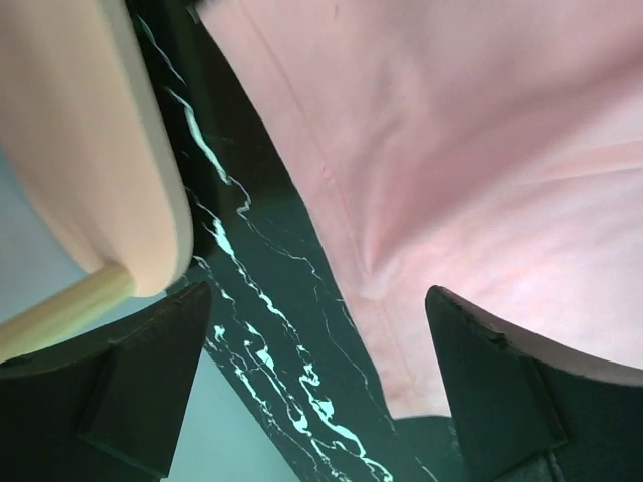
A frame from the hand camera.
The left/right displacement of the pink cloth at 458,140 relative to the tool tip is 6.0 cm right.
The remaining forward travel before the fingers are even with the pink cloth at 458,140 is 6.2 cm.
